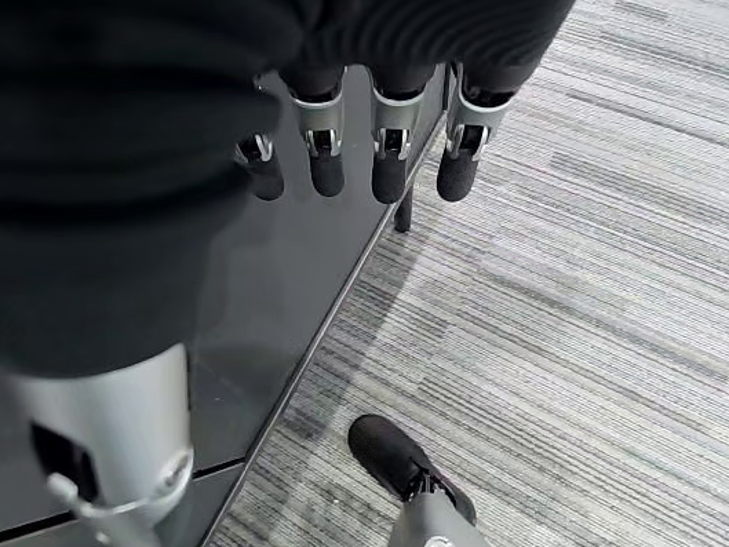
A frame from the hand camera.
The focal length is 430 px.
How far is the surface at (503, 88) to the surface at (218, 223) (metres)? The surface at (218, 223) lies at a distance from the surface at (503, 88) of about 0.071 m.
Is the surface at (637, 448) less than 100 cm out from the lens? yep
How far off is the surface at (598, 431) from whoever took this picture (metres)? The surface at (598, 431) is at a depth of 0.550 m.
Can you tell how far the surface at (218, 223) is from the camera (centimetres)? Seen from the camera, the surface at (218, 223) lies at a depth of 6.5 cm.
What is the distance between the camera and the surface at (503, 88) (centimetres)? Seen from the camera, the surface at (503, 88) lies at a depth of 10.0 cm.
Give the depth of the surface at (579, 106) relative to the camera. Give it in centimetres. The surface at (579, 106) is at a depth of 72.1 cm.
